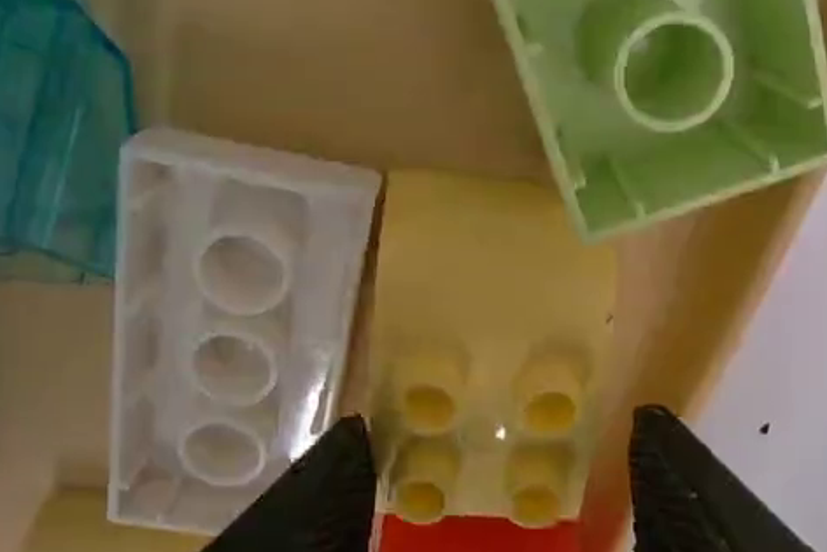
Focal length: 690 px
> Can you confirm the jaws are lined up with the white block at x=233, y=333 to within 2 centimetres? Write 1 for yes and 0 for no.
0
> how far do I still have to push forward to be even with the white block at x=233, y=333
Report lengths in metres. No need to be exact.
I'd say 0.01 metres.
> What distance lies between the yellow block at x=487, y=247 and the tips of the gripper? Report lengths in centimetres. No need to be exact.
About 3 centimetres from the yellow block at x=487, y=247.
